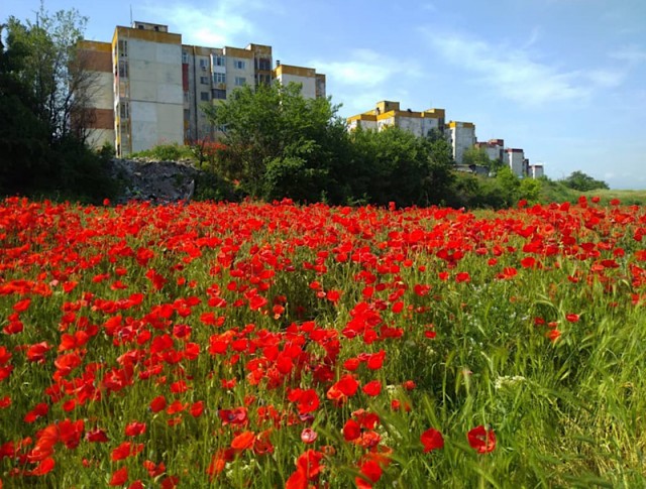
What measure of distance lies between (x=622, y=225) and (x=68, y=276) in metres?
5.13

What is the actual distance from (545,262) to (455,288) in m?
0.91

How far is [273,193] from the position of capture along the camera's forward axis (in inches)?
779

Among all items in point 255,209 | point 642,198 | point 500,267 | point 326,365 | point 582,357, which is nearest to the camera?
point 326,365

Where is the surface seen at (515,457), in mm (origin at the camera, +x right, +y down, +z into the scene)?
(696, 771, 1828)

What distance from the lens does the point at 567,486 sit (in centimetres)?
165

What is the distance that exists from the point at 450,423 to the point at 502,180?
40721 millimetres

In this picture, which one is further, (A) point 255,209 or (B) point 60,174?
(B) point 60,174

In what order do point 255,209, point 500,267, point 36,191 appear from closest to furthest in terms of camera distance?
point 500,267
point 255,209
point 36,191

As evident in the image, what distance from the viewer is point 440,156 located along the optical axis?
28.5 meters

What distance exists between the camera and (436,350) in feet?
9.59

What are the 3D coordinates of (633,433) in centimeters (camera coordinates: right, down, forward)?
(133, 81, 216)

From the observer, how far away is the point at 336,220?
4.98 meters

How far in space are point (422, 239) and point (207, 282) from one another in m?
1.76

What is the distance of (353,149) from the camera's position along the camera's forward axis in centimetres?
2350

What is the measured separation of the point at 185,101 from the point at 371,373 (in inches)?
2413

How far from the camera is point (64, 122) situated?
69.7ft

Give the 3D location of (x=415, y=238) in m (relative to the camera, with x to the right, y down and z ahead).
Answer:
(0.69, -0.05, 3.79)

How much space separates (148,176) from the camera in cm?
1995

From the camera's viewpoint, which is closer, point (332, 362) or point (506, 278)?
point (332, 362)

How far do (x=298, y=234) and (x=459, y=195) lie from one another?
25.9 m

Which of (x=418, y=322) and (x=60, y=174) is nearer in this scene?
(x=418, y=322)

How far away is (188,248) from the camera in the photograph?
382 centimetres
